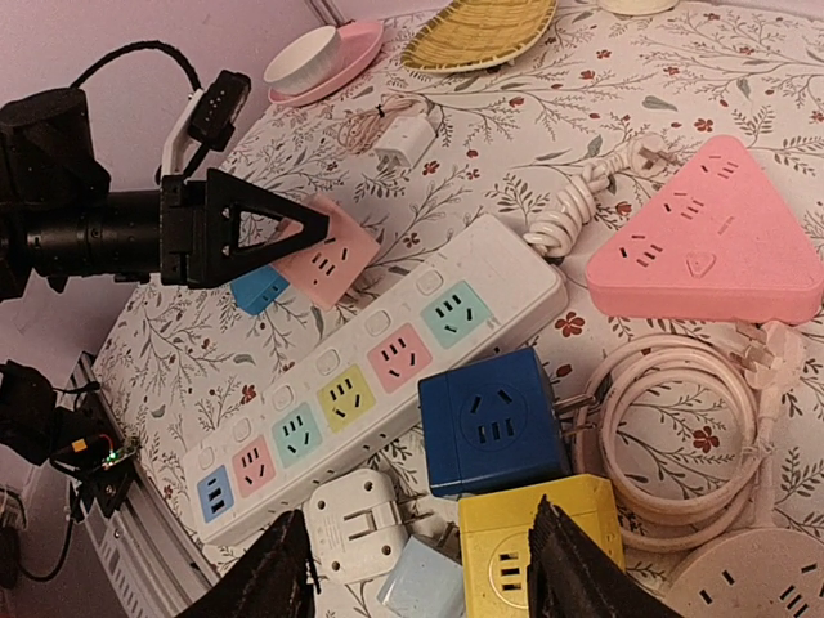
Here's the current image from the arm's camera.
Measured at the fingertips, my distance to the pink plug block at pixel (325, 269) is 217 millimetres.
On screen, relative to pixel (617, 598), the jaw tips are higher.
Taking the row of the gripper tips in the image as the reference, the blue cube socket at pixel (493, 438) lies above it.
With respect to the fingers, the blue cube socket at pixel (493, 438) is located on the right.
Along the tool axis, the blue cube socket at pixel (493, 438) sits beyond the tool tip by 77 millimetres.
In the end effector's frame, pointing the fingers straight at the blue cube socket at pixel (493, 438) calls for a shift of 33 millimetres right and 40 millimetres down.
